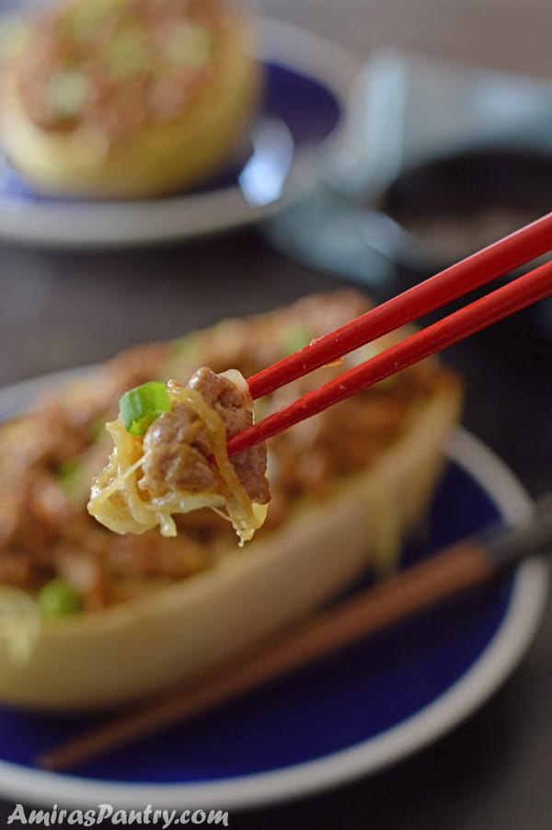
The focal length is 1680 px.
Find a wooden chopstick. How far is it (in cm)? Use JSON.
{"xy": [288, 653], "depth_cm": 50.4}
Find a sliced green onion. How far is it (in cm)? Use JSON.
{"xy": [143, 406], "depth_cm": 34.5}
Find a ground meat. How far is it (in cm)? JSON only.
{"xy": [194, 447], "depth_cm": 34.0}
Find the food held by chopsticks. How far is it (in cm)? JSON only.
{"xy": [182, 457], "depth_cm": 33.6}
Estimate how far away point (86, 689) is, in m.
0.492
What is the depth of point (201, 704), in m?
0.492
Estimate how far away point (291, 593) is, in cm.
52.4
